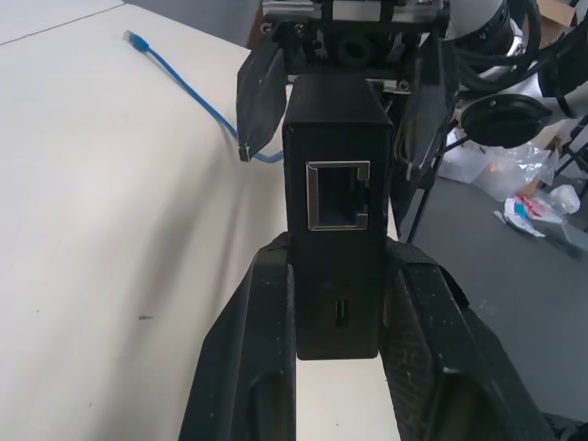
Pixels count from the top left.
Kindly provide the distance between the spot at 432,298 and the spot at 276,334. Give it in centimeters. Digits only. 2.8
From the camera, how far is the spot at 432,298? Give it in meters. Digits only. 0.068
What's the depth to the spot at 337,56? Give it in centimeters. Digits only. 16.7
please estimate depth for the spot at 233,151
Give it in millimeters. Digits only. 354
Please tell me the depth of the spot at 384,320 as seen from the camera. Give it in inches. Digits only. 3.5
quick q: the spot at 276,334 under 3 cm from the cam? no
